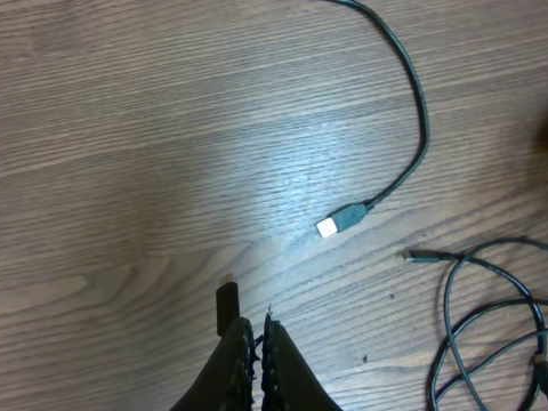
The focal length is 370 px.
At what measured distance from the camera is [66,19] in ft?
0.910

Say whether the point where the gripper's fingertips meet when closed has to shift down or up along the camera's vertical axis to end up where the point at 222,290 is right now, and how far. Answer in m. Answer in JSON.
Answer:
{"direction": "down", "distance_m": 0.033}

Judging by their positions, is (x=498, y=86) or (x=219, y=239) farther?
(x=498, y=86)

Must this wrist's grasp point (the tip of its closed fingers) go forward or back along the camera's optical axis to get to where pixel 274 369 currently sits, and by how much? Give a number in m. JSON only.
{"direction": "back", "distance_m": 0.028}

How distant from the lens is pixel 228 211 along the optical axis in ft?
0.962

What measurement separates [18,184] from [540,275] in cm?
43.3

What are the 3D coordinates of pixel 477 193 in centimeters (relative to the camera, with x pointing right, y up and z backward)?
(17.0, 1.0, -31.4)

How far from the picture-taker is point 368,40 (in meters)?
0.301

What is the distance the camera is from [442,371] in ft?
1.035

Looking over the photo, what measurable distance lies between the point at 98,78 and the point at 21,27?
2.70 inches

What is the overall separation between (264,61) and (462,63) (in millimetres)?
165

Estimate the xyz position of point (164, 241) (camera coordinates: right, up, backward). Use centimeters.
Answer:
(-8.6, -2.8, -28.9)

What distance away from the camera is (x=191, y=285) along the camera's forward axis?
0.292 metres

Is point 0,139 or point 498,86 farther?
point 498,86

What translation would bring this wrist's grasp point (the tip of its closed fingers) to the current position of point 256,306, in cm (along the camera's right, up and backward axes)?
(-1.1, -4.7, -20.2)

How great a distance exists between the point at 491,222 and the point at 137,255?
0.959 feet

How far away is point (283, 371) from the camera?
66 mm

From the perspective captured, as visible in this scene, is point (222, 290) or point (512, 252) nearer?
point (222, 290)

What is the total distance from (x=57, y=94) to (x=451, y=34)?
31.8cm

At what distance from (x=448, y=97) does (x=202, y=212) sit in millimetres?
222

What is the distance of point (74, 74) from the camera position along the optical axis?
0.279 m

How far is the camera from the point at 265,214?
11.66 inches

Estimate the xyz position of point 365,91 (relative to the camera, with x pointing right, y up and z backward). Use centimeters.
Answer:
(7.4, 9.2, -30.2)

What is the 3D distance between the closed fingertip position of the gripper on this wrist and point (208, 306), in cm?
21.0

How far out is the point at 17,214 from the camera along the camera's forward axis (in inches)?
10.92
